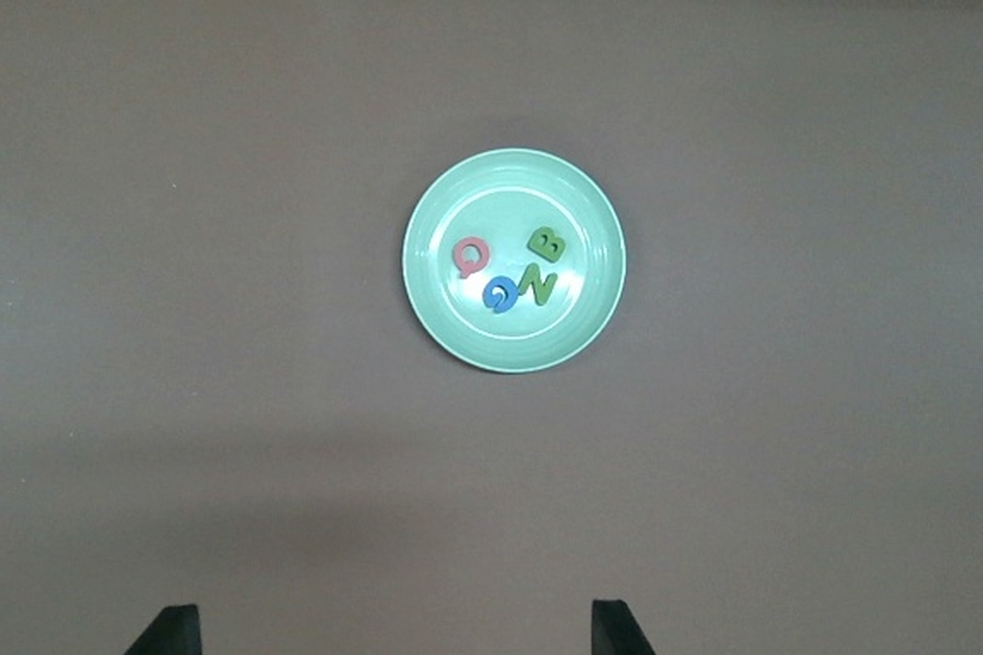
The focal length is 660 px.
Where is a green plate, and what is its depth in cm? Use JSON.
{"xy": [513, 253], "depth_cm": 60.1}
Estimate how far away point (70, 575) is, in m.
0.605
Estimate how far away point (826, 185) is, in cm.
61.1
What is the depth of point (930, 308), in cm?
61.5
